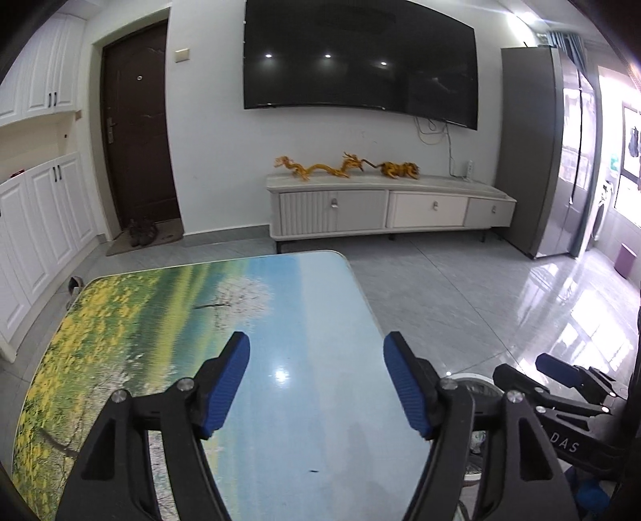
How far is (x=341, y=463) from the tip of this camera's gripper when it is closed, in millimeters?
142

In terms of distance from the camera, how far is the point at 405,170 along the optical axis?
4.389 ft

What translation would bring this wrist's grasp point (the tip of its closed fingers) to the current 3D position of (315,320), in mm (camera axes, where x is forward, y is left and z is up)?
(191, 1, -32)

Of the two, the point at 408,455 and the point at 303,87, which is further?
the point at 303,87

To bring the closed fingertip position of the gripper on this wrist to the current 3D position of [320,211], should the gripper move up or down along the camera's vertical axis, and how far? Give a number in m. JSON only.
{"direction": "up", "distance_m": 0.334}

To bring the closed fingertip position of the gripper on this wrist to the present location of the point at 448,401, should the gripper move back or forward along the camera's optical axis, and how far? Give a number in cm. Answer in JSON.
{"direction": "back", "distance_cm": 6.6}

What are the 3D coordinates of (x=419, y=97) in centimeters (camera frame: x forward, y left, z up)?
(114.9, -63.6, 106.8)

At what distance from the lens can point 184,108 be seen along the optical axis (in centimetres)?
103.5

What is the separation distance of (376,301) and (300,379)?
85.3 centimetres

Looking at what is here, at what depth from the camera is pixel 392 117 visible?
1265 mm

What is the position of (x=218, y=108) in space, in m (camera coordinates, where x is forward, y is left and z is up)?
(1.084, 0.554, 0.912)

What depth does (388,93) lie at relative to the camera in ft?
3.69

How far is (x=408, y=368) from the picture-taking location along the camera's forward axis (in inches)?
3.30

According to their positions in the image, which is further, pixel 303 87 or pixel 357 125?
pixel 357 125

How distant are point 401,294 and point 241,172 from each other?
110.9 centimetres

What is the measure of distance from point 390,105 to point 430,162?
51.3 cm

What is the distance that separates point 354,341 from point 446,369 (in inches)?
25.67

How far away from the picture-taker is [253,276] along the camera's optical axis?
0.40 metres

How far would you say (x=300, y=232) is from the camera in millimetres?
1276

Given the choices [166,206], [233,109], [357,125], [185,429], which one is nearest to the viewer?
[185,429]

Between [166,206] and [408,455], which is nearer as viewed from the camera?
[408,455]

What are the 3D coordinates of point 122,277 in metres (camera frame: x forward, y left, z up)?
(0.400, 0.411, -0.016)

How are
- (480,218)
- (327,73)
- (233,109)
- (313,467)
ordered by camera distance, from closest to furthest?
1. (313,467)
2. (327,73)
3. (233,109)
4. (480,218)

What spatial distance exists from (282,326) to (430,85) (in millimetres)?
1654

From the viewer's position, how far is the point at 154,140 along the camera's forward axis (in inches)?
60.90

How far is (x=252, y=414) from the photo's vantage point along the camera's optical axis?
0.21 meters

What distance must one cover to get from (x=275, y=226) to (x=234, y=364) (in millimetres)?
1184
